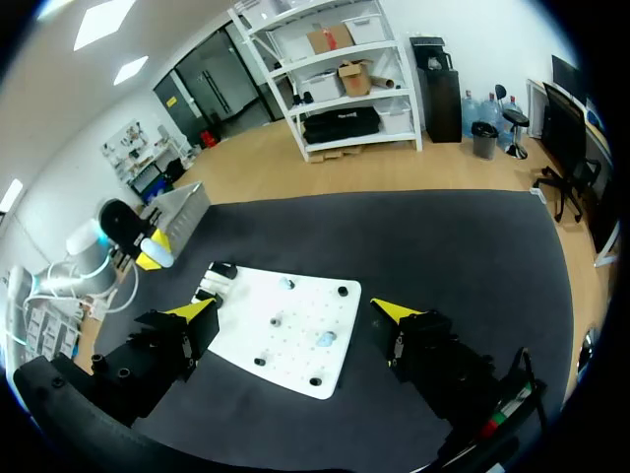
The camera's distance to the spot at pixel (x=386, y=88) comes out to 134.4 cm.
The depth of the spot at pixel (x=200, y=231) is 52.2 cm.
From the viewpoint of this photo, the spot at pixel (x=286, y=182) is 201.0 cm away.
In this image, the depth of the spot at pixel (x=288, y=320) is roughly 26.7 cm.
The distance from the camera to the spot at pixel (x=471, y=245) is 23.2 cm.
